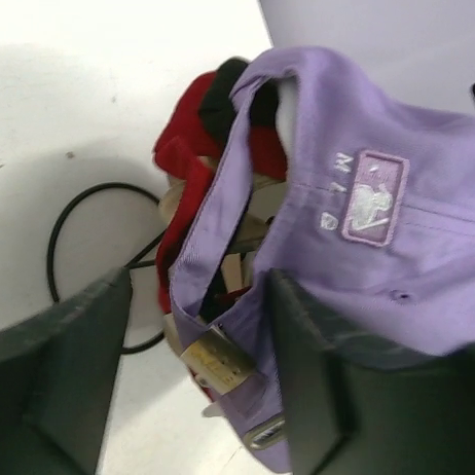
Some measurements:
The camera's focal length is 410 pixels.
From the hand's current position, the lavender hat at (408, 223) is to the right.
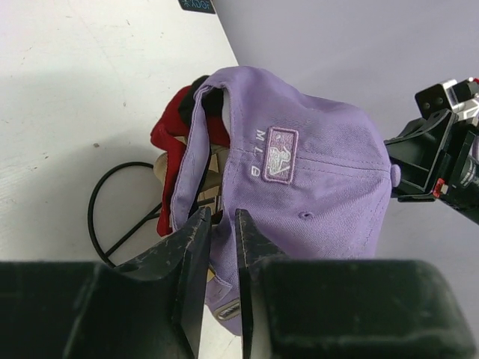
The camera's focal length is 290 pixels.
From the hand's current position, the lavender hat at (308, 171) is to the right.
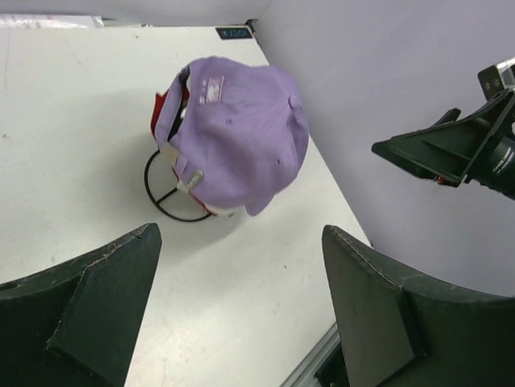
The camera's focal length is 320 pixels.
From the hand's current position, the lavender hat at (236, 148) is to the left.
